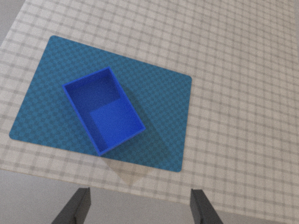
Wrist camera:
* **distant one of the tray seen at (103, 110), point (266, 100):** Point (266, 100)
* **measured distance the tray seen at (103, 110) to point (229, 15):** 21.4 in
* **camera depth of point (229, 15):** 26.4 in
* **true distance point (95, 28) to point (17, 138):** 13.0 in
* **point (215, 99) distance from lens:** 22.0 in
